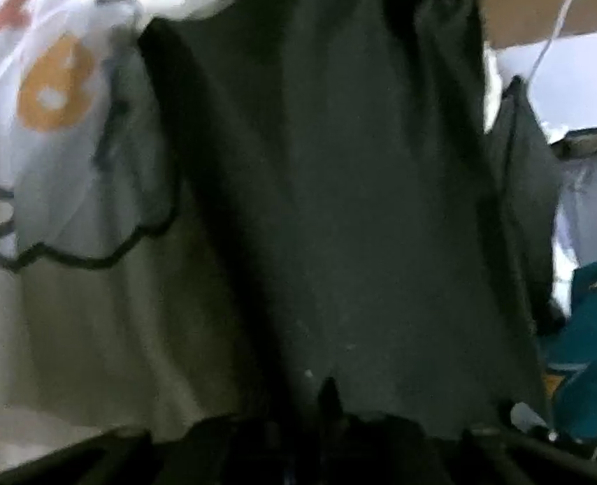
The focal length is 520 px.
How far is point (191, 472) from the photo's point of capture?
0.08 m

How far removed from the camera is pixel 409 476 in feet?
0.25

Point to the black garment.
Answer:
[340,170]

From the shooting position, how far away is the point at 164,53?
0.564 feet

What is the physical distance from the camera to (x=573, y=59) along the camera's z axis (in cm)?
77.0
